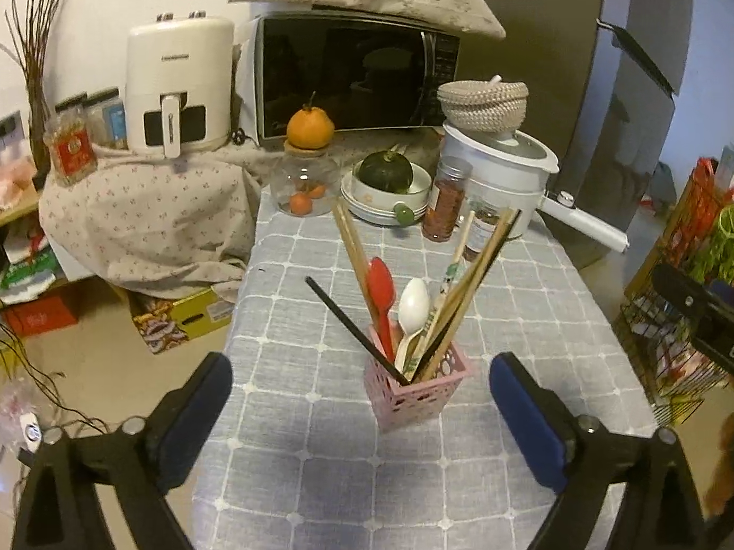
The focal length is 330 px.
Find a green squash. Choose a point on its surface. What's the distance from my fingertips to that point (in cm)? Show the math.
Where the fingertips would meet: at (358, 351), depth ≈ 13.1 cm
Green squash: at (387, 171), depth ≈ 56.0 cm
Ahead = object depth − fingertip depth = 56.0 − 13.1 = 42.9 cm
Right of the fingertips ≈ 5.0 cm
Down from the fingertips ≈ -20.4 cm
Distance = √(ahead² + right² + down²) = √(42.9² + 5.0² + (-20.4)²) = 47.8 cm
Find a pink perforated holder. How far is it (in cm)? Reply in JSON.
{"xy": [398, 405], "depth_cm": 27.4}
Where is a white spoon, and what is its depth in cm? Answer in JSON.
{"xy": [413, 307], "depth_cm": 29.2}
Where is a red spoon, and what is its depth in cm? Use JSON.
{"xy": [380, 285], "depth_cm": 25.2}
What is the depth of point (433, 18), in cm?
50.9
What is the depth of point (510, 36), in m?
0.627
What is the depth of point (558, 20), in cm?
48.5
